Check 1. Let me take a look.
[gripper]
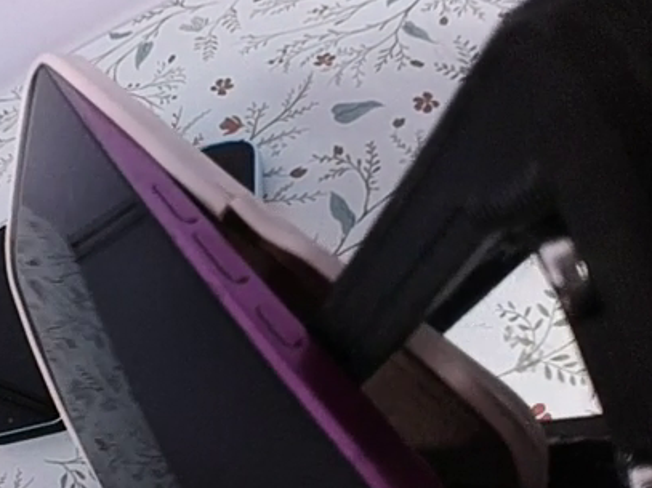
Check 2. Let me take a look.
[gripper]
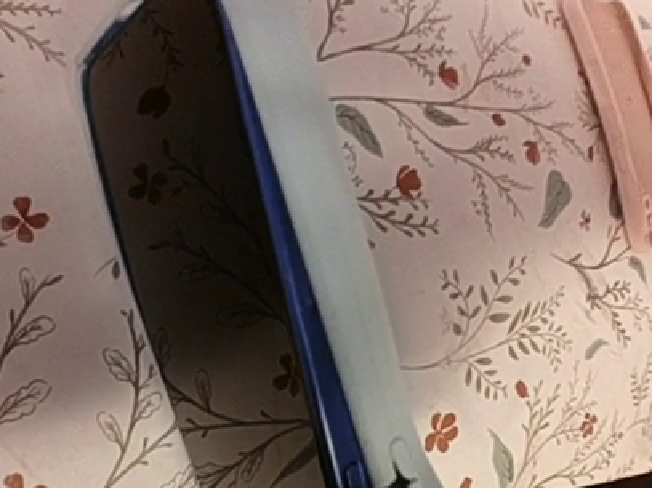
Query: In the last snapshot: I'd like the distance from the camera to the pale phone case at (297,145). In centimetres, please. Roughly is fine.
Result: Around 8cm.
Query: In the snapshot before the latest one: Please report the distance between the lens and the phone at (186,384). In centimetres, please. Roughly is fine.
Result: Maybe 7cm.
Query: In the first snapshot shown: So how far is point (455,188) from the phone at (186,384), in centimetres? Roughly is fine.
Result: roughly 5cm
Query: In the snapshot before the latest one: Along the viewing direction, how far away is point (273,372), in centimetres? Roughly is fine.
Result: It's about 6cm away.
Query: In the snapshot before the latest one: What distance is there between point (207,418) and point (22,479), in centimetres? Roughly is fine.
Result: I'd say 27cm.
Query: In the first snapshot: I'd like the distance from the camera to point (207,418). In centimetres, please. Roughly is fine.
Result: Its depth is about 7cm.
